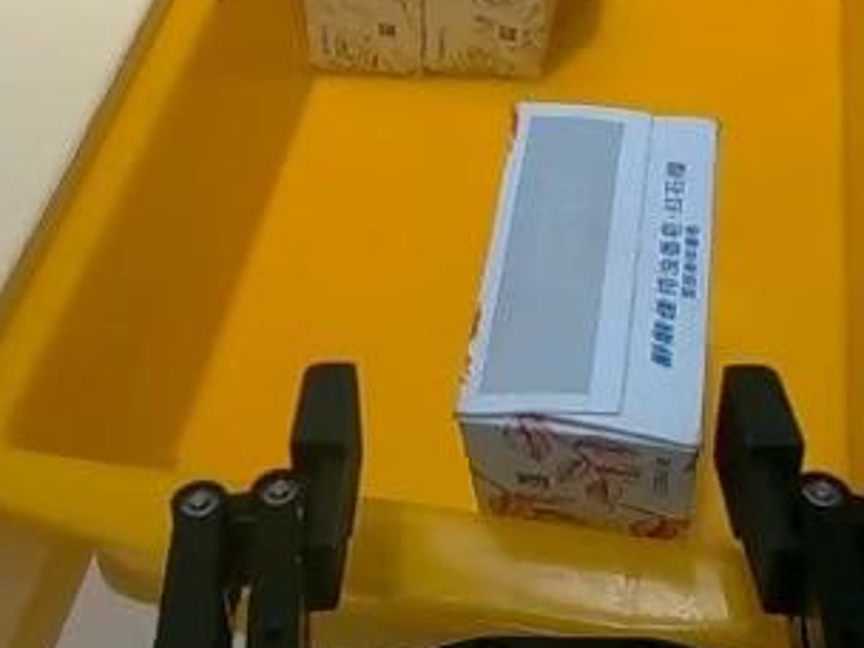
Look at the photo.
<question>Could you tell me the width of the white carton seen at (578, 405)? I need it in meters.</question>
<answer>roughly 0.034 m</answer>
